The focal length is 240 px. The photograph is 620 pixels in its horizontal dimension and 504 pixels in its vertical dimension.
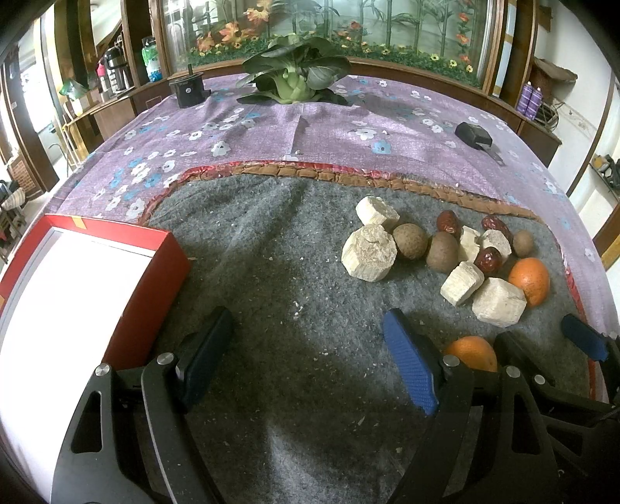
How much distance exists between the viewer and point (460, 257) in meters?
0.12

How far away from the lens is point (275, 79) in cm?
27.4

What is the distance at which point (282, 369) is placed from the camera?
101 millimetres

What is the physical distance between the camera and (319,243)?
14.5cm

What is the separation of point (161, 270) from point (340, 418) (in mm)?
110

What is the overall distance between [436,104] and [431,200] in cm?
38.0

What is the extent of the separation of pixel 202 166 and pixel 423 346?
0.22 meters

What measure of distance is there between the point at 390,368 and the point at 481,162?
0.945 ft

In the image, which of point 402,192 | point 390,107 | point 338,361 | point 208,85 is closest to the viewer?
point 338,361

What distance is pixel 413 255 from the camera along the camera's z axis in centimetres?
12.7

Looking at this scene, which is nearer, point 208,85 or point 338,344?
point 338,344

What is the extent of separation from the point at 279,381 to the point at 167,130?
37.1 cm

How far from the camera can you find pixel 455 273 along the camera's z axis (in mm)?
109

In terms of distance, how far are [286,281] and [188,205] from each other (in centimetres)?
10.0

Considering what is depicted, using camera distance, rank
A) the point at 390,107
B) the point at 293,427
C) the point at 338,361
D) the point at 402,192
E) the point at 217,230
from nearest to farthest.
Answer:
1. the point at 293,427
2. the point at 338,361
3. the point at 217,230
4. the point at 402,192
5. the point at 390,107

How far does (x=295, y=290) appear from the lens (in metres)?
0.13

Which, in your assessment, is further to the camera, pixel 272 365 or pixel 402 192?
pixel 402 192

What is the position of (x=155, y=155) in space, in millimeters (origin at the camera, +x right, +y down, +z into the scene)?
(-192, -124, 239)

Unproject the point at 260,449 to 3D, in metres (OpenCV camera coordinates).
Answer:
(-0.020, 0.085, 0.076)

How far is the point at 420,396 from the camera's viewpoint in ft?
0.21

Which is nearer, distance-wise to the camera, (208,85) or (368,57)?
(208,85)

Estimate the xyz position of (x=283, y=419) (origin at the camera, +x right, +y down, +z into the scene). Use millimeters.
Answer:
(-10, 73, 86)

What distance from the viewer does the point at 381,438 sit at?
0.261 feet
